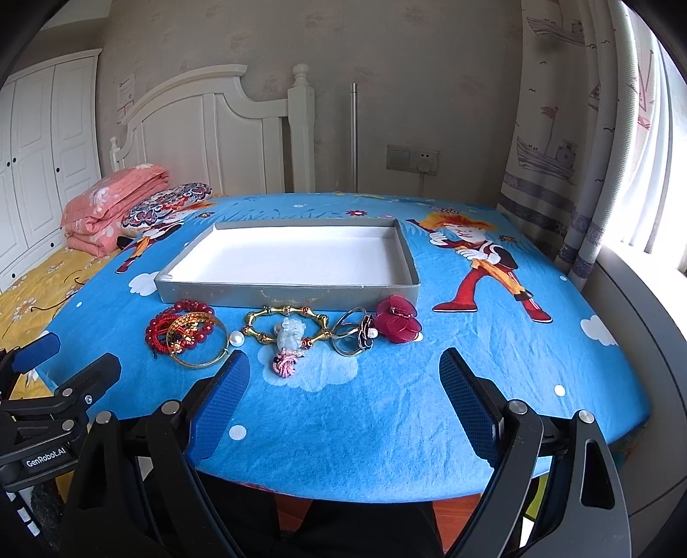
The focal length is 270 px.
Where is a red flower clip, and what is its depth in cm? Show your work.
Pixel: (394, 320)
Opposite edges: (378, 304), (418, 336)
Span in the image = sqrt((418 - 378)**2 + (336 - 304)**2) = 51 px
Real span ~ 4.5 cm
Distance = focal length * real span / span in the image = 270 * 4.5 / 51 = 23.8 cm
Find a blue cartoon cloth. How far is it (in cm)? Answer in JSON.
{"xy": [368, 427], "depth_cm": 16.2}
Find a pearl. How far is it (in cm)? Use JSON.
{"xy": [237, 338], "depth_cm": 21.8}
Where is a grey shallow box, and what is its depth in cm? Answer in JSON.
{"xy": [320, 264], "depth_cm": 33.2}
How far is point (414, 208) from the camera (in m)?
0.532
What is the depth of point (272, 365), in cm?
20.6
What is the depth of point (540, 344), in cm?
21.2
